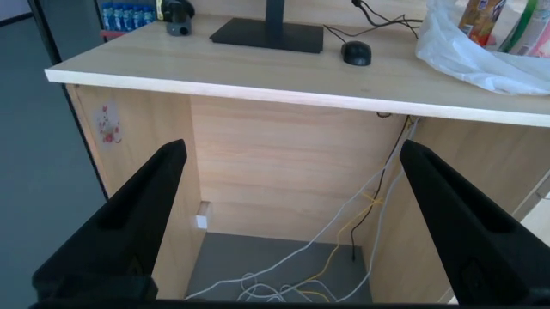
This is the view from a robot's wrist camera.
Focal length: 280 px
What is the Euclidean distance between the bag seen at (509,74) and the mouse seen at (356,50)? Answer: approx. 0.228 metres
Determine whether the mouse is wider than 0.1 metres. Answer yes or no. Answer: no
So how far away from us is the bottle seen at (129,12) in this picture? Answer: approx. 1.583 metres
